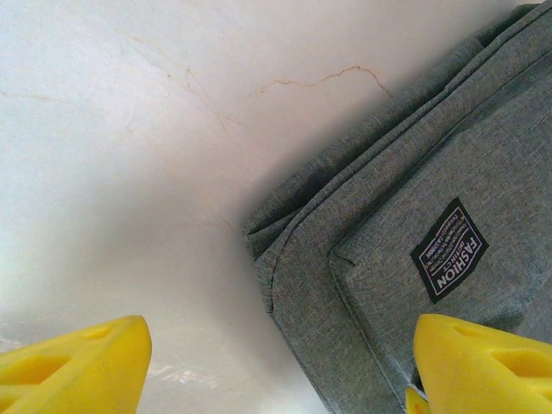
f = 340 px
For the black label, what's the left/right correction for the gripper? Tell me briefly. Answer: Roughly 8.9 cm to the right for the black label.
Looking at this photo, what's the depth of the black label? Answer in a sentence. Answer: It's roughly 17.7 cm from the lens.
